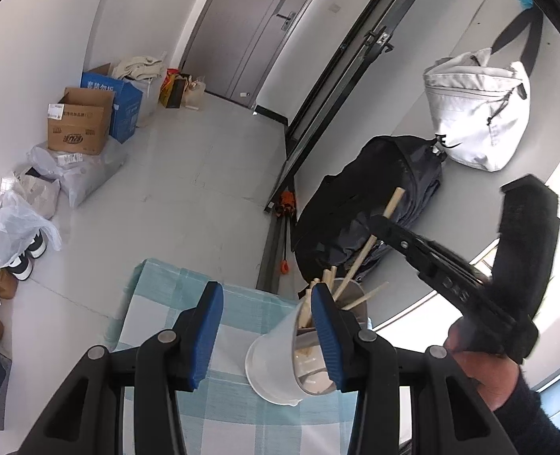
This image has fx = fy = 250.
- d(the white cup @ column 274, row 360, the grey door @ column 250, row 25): 97 inches
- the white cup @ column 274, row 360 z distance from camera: 9 inches
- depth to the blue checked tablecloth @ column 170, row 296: 13 inches
